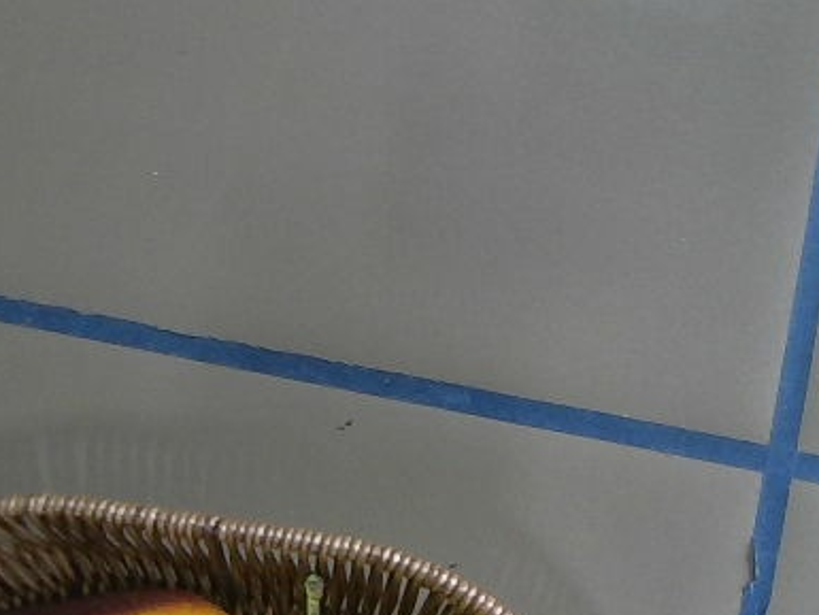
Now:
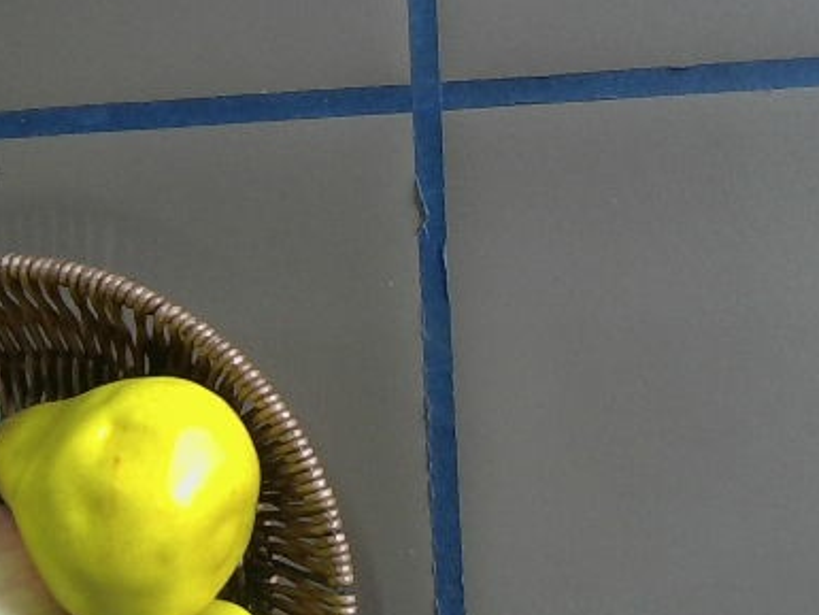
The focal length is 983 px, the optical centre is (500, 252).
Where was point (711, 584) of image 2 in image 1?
out of view
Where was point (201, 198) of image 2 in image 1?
[540, 502]
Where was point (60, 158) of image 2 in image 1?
[414, 427]
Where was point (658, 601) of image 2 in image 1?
out of view
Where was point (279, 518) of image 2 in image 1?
out of view
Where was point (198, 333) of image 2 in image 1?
out of view
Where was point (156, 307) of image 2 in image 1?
out of view
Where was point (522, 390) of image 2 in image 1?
out of view
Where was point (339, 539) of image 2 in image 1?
out of view
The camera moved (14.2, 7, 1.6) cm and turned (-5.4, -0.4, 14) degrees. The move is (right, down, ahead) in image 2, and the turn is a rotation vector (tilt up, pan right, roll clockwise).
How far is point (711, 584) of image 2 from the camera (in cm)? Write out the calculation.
Same point in image 1: out of view, so can't triangulate
Estimated depth ≈ 34.0 cm
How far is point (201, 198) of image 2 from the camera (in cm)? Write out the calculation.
Same point in image 1: (540, 502)
Lens distortion: small
With the camera's turn undone = (540, 502) rotated by (5.4, 0.4, -14) degrees = (593, 389)
Parallax in x = 593 - 201 = 392 px
Pixels from centre = 593 - 500 = 93 px
Depth = (focal length × move right - pixels from centre × move ahead) / parallax = (983 × 14.2 - 93 × 1.6) / 392 = (13958.6 - 148.8) / 392 = 13809.8 / 392 = 35.2 cm
